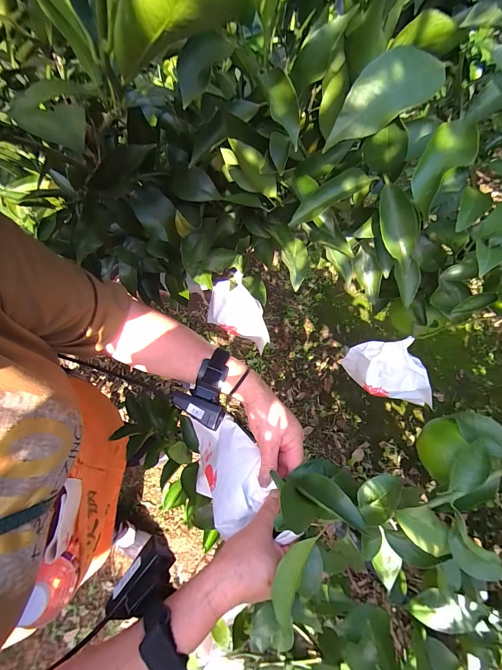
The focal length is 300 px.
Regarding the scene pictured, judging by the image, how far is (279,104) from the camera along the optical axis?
237 millimetres

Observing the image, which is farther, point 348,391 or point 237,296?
point 348,391

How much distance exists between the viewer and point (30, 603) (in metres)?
0.283

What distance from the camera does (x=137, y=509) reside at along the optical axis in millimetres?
1055

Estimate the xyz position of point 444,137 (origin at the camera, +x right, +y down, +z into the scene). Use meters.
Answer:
(0.153, -0.156, 0.234)

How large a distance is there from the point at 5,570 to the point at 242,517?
0.706 ft

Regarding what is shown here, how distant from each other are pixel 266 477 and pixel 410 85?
0.391 m

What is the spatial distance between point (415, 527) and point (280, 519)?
0.386 feet

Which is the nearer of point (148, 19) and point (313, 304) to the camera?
point (148, 19)

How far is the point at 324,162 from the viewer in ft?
0.978

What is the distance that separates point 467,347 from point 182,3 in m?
1.525

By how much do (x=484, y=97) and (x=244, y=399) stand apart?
1.280 ft

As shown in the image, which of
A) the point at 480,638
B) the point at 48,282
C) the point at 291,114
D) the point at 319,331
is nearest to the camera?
the point at 291,114

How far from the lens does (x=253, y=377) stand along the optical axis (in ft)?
1.251

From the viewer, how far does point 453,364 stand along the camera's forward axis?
1.261m

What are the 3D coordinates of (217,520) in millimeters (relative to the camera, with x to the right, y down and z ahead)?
(-39, 217, 347)

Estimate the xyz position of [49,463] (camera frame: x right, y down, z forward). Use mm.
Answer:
(-183, 117, 269)

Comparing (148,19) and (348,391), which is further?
(348,391)

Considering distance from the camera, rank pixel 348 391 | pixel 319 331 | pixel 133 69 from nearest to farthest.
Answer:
pixel 133 69, pixel 348 391, pixel 319 331

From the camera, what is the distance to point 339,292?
1.422 meters

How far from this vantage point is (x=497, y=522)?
0.986 metres

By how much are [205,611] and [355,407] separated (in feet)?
3.329

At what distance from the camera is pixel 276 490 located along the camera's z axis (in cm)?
35.0
